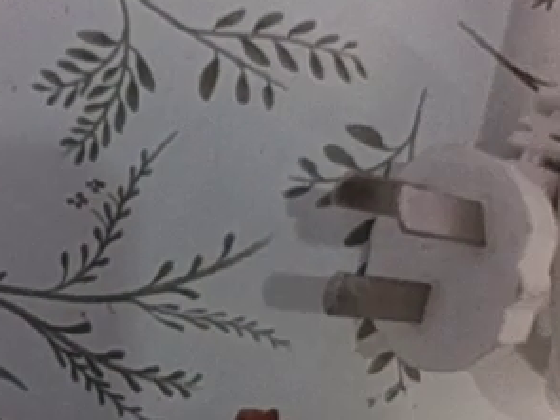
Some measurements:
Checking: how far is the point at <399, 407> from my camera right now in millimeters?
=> 115
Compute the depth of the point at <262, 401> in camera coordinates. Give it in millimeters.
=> 110
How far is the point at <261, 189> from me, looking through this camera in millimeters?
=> 110
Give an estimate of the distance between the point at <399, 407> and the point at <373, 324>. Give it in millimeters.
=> 17
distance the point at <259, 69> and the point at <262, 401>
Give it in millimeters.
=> 58
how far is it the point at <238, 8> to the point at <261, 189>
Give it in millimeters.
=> 32
